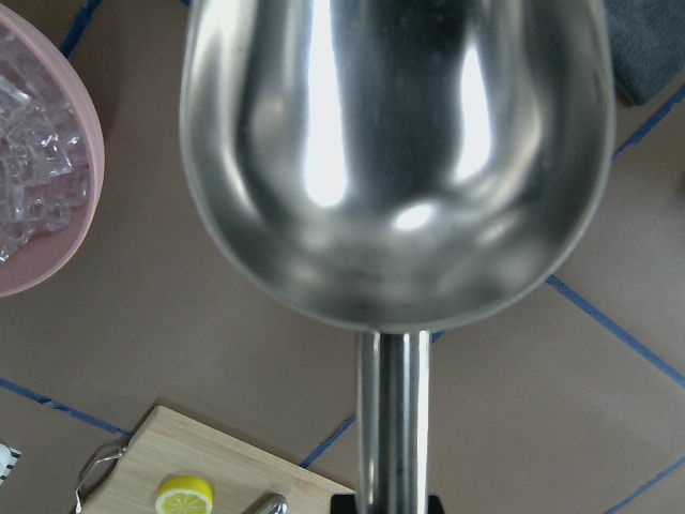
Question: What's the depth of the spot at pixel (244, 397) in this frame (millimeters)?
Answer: 509 mm

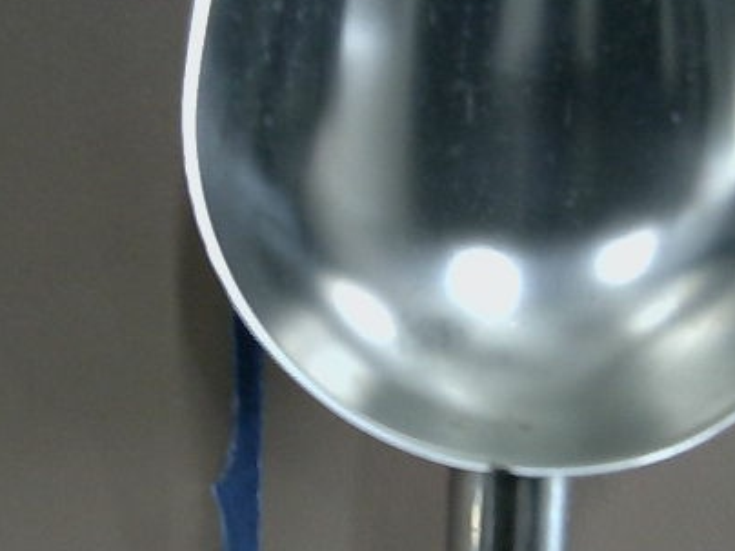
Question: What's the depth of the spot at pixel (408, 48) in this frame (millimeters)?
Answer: 141 mm

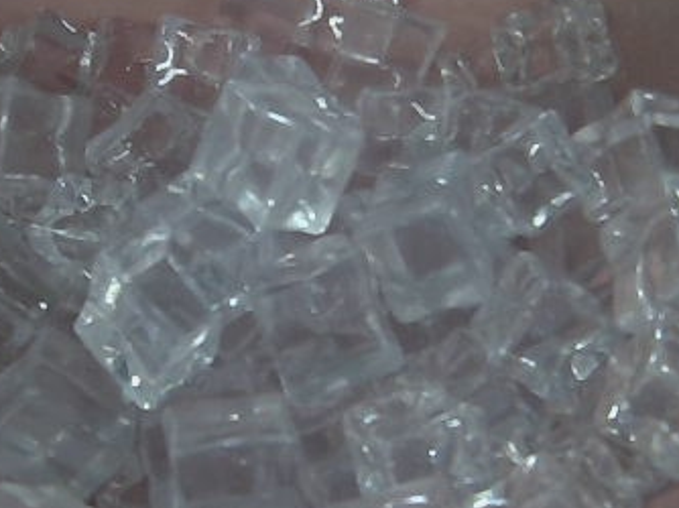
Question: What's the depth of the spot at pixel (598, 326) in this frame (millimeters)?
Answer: 180 mm

